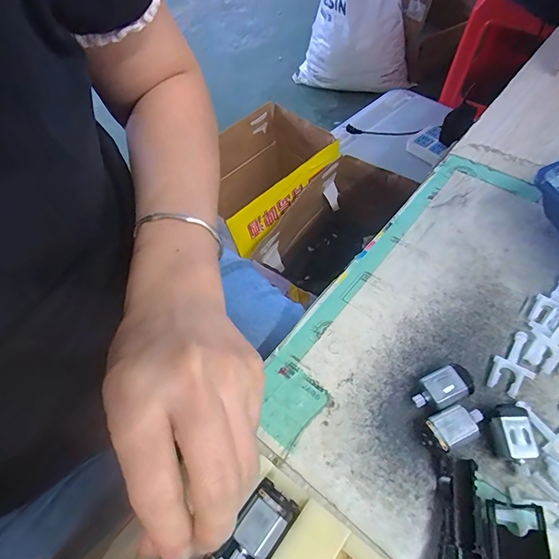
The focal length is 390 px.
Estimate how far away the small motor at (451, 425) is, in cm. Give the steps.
Opposite edges: (434, 437), (481, 413)
True span ~ 2.8 cm
Apparent span = sqrt((481 - 434)**2 + (437 - 413)**2) = 53 px
Depth = focal length * true span / apparent span = 390 * 2.8 / 53 = 20.6 cm
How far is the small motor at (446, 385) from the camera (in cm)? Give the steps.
Opposite edges: (413, 403), (469, 375)
True span ~ 3.5 cm
Apparent span = sqrt((469 - 413)**2 + (403 - 375)**2) = 63 px
Depth = focal length * true span / apparent span = 390 * 3.5 / 63 = 21.7 cm
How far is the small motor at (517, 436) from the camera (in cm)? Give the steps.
Opposite edges: (515, 405), (515, 461)
True span ~ 2.9 cm
Apparent span = 461 - 405 = 56 px
Depth = focal length * true span / apparent span = 390 * 2.9 / 56 = 20.2 cm
